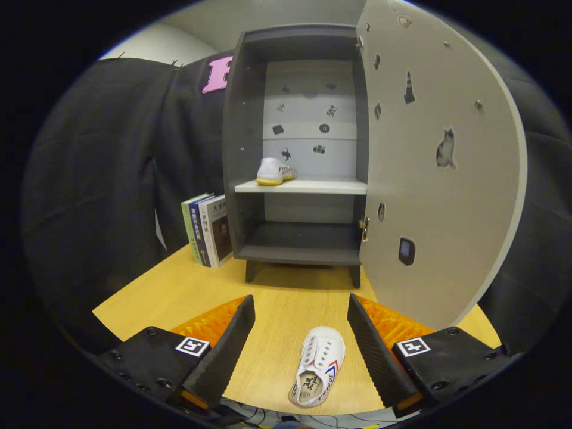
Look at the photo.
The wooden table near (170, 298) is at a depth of 43cm.
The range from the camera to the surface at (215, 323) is 9cm.
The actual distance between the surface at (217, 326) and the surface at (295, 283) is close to 44cm.
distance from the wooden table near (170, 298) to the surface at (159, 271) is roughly 20cm
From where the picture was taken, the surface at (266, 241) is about 54cm away.
